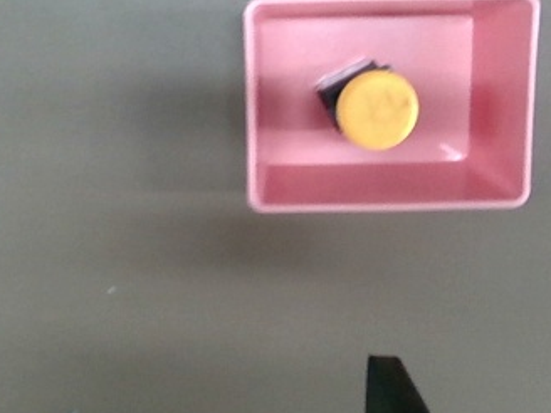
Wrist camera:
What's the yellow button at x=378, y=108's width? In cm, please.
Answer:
It's about 4.0 cm across.
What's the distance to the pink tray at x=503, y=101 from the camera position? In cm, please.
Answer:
That's 35.3 cm.
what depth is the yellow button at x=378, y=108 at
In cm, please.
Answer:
31.5 cm or so.
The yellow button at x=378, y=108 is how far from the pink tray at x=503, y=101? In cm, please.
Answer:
8.6 cm or so.
